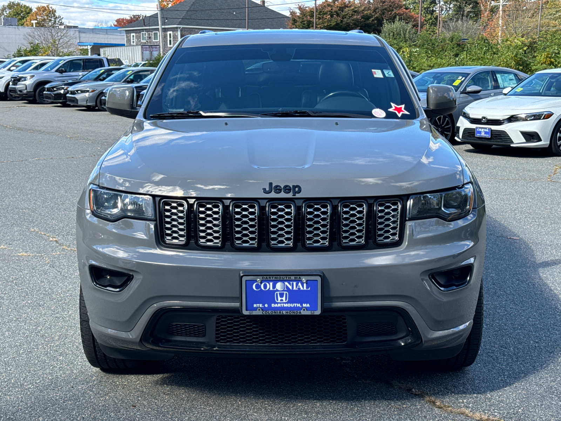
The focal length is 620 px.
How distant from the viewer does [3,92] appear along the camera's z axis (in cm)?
2672

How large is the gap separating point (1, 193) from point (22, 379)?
526cm

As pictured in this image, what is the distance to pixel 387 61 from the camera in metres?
4.27

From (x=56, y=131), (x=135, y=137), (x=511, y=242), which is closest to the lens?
(x=135, y=137)

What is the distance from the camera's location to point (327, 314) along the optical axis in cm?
258

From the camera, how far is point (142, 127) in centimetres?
350

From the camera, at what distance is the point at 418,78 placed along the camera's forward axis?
44.6 feet

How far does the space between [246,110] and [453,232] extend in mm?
1643

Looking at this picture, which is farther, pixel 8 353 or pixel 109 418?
pixel 8 353

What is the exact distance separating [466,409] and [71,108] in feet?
72.8

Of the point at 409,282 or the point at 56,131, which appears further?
the point at 56,131

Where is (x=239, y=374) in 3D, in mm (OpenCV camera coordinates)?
(-208, 834, 3178)

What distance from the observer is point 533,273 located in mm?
4758

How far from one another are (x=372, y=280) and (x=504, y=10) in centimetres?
6144

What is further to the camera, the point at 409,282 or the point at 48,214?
the point at 48,214

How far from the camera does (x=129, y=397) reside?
9.66 feet

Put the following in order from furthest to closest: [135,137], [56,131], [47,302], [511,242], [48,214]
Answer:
1. [56,131]
2. [48,214]
3. [511,242]
4. [47,302]
5. [135,137]

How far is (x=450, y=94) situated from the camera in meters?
4.45

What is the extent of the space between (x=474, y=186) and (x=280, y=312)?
109 cm

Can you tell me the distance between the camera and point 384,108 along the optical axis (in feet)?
12.7

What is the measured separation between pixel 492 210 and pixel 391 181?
467 cm

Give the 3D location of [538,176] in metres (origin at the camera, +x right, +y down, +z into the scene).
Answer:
(3.75, -0.49, 9.05)

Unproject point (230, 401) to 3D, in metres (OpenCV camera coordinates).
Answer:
(-0.23, 0.89, 2.91)
